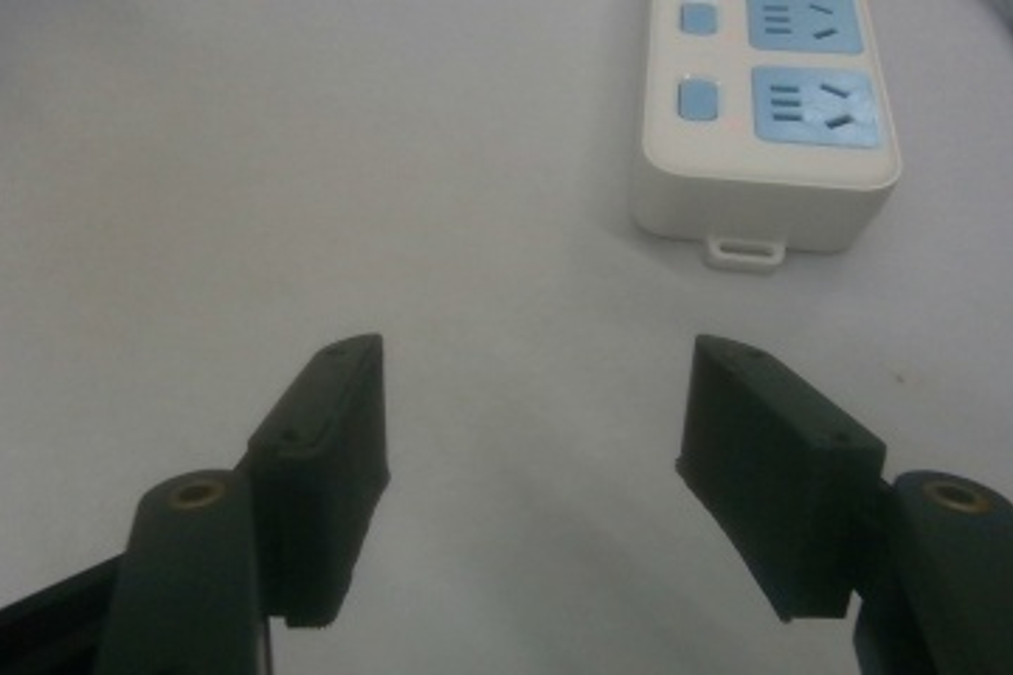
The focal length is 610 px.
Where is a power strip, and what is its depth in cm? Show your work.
Pixel: (766, 170)
Edges: (642, 135), (893, 135)
Size in the image = 893 − 642 = 251 px
Real size ≈ 7.0 cm
Depth = focal length × real size / size in the image = 610 × 7.0 / 251 = 17.0 cm
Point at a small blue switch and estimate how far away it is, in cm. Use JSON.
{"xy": [696, 91], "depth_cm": 18.6}
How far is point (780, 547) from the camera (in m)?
0.07
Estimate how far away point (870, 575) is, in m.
0.07
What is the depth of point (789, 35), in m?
0.20
